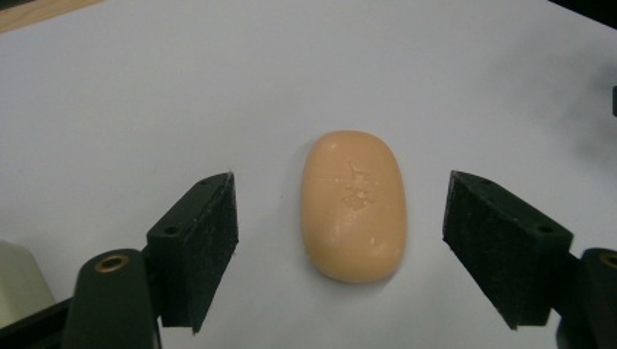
Q1. Length of the peach soap bar (longest side), in inches? Format: JSON
A1. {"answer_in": 3.4}

Q2. How wide is the peach soap bar from the gripper's point of view, in inches? Format: JSON
A2. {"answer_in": 2.1}

